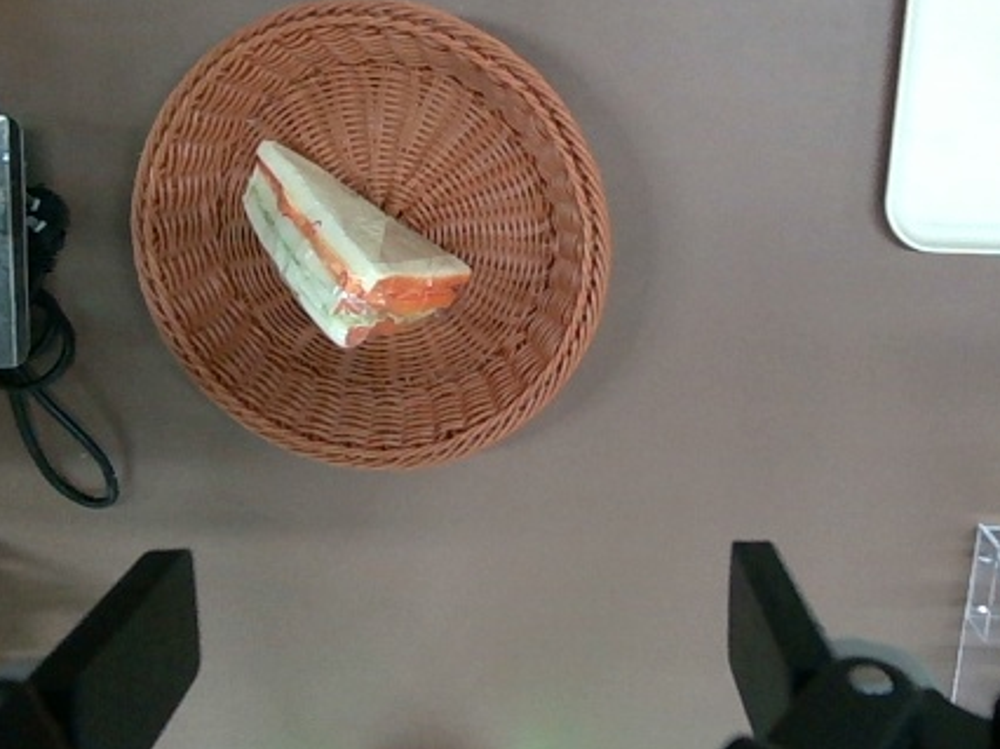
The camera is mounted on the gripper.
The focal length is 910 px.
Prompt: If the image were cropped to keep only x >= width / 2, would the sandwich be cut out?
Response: yes

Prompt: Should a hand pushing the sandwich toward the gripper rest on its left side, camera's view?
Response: yes

